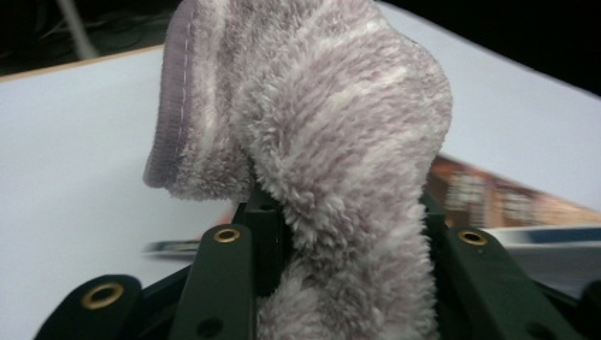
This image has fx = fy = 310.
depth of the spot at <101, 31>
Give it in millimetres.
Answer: 1636
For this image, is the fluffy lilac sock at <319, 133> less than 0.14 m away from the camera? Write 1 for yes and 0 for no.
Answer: 1
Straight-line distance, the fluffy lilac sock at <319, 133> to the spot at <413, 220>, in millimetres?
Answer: 29
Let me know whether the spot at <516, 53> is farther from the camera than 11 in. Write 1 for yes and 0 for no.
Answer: 1
